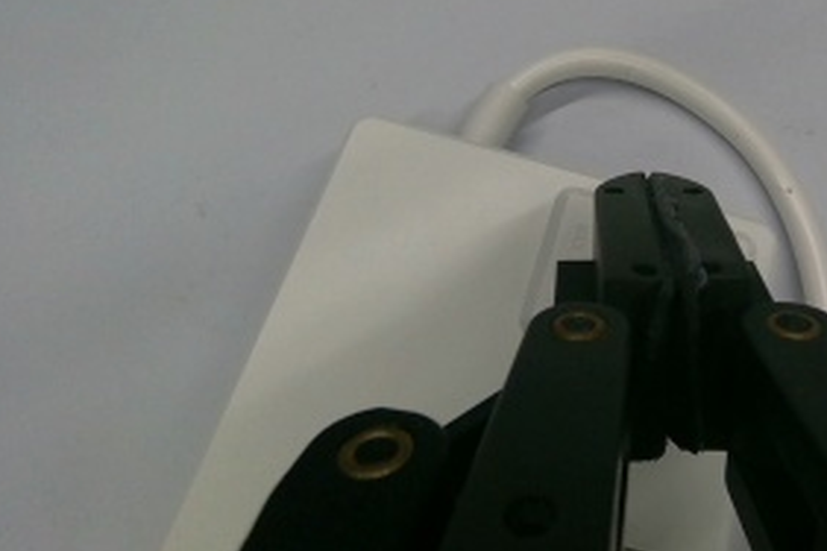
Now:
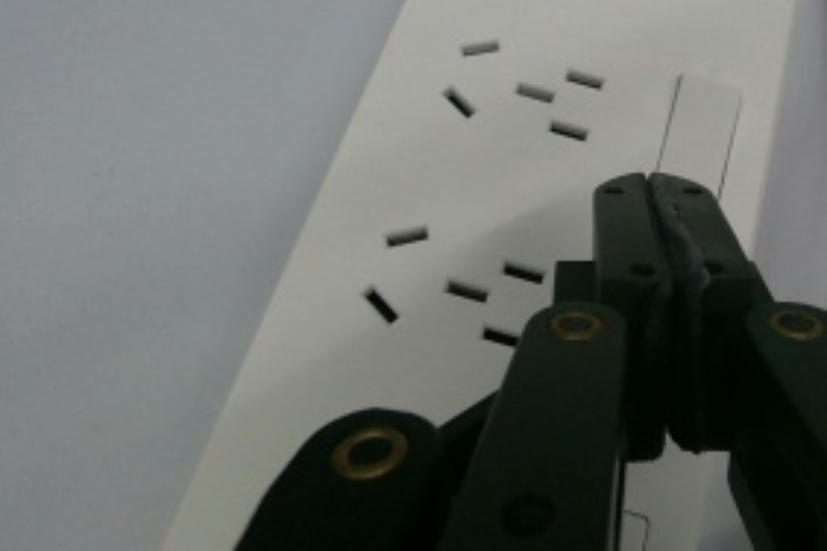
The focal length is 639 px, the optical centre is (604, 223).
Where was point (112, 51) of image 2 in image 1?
out of view
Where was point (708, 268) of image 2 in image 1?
on the gripper
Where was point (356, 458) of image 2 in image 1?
on the gripper
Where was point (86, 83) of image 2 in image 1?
out of view
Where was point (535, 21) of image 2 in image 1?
hidden
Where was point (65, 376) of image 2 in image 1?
out of view
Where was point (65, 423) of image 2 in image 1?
out of view
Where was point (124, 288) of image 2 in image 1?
out of view
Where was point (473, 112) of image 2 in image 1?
out of view
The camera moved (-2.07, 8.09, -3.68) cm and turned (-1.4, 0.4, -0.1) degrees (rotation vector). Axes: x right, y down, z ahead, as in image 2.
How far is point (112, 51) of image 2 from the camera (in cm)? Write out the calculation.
Same point in image 1: out of view, so can't triangulate
Depth by eye ≈ 15.5 cm
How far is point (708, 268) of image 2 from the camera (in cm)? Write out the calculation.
Same point in image 1: it moves with the camera, so can't triangulate
Depth by eye ≈ 8.0 cm
